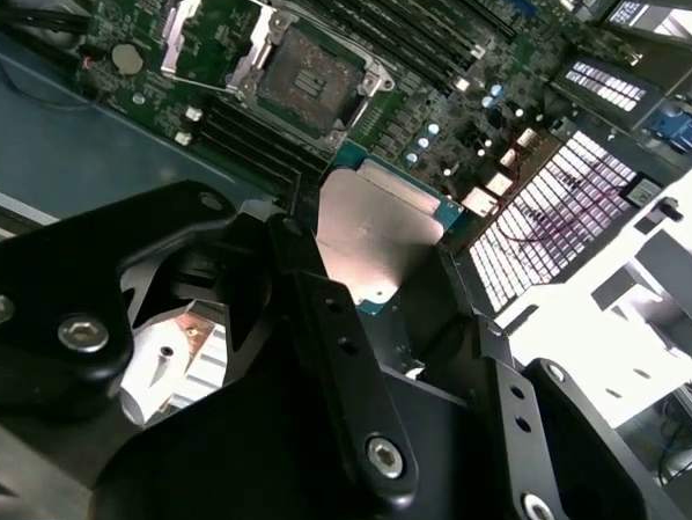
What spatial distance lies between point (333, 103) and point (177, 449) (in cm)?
30.2

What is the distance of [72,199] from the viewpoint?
0.796ft

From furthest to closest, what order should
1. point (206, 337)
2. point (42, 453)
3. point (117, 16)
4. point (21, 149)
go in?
point (206, 337) → point (117, 16) → point (21, 149) → point (42, 453)

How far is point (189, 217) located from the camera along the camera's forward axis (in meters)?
0.095

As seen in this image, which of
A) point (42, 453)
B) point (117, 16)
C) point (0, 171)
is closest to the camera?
point (42, 453)

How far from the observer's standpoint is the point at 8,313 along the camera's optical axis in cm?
5.9

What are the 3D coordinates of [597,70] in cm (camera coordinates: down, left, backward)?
(-11.5, -15.3, -28.1)

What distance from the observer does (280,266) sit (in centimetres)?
9.5

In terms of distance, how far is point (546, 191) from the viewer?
0.304m

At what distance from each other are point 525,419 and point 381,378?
31mm

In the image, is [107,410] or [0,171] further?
[0,171]

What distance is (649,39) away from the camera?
24.9 cm

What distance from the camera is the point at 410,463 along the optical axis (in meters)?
0.063

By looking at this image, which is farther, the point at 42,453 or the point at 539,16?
the point at 539,16

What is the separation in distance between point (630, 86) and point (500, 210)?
0.116 metres

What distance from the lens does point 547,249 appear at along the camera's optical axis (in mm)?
272

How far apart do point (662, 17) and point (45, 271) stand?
0.381 meters

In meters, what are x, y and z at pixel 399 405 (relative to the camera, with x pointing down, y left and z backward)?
(0.026, -0.009, -0.081)

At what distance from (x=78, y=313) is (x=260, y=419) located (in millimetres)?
30

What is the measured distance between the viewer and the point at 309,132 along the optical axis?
339 mm

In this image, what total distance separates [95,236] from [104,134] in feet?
0.873

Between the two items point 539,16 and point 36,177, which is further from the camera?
point 539,16

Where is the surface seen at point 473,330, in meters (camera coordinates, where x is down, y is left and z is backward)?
(0.018, -0.032, -0.116)
